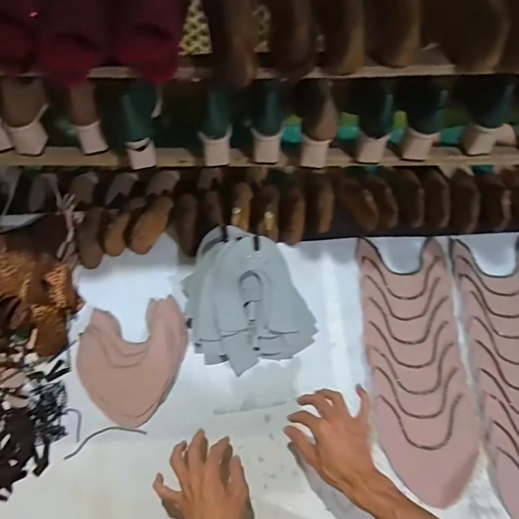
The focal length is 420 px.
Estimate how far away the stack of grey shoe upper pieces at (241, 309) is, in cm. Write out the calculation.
Endpoints: (214, 228), (280, 360)
Physical size ≈ 26.0 cm
Size in the image = √((280 - 214)² + (360 - 228)²) = 148 px
Depth = focal length · physical size / size in the image = 420 · 26.0 / 148 = 73.8 cm
